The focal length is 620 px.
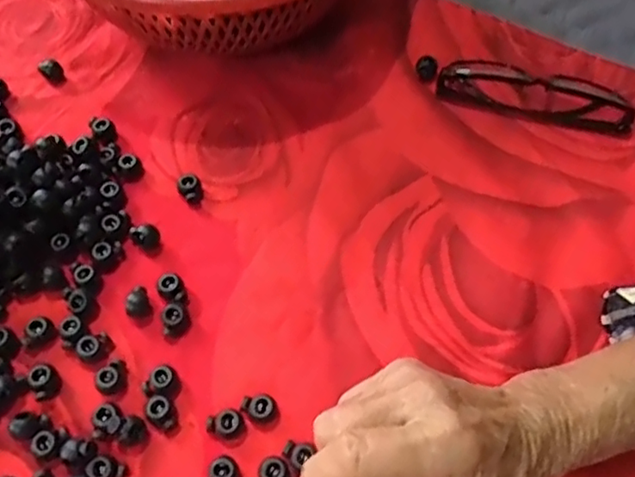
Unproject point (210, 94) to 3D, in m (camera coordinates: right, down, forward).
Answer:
(-0.077, -0.104, 0.444)

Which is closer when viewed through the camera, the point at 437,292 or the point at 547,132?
the point at 437,292

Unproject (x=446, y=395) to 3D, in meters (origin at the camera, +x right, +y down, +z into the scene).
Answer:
(0.054, 0.066, 0.257)

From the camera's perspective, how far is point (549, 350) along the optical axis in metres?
0.345

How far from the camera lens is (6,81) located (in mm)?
450

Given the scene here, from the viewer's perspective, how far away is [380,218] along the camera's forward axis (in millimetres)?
398

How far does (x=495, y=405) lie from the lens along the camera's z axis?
27.4 cm

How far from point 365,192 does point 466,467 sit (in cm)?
20.5

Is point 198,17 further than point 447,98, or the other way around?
point 447,98

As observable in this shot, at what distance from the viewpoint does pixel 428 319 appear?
358mm

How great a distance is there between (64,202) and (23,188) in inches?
1.00

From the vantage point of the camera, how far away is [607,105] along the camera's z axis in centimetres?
41.5

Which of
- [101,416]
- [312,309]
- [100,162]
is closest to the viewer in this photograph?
[101,416]

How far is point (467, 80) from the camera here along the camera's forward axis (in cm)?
43.6

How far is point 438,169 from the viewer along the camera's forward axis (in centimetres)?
41.1

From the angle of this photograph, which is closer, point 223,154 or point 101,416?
point 101,416

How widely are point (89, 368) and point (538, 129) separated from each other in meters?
0.326

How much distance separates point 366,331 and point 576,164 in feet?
0.607

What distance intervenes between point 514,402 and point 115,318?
223mm

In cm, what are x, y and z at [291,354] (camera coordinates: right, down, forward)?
(-1.5, 6.5, 34.7)

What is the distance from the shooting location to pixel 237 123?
43.6 cm

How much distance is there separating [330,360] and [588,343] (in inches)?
5.80

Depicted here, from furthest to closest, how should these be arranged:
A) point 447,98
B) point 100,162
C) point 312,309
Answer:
point 447,98 > point 100,162 > point 312,309
